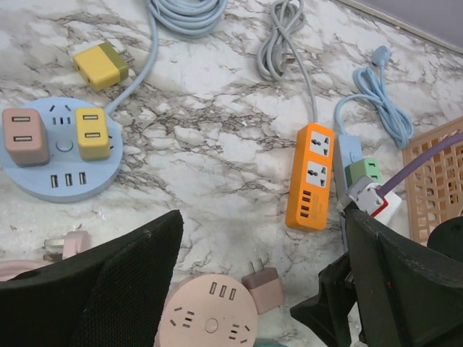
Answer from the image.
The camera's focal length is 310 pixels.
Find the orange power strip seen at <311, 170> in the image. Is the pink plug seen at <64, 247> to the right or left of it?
Left.
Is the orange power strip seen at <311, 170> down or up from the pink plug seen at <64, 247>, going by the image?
Up.
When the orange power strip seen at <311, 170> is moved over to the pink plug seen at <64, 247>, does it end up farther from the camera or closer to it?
Closer.
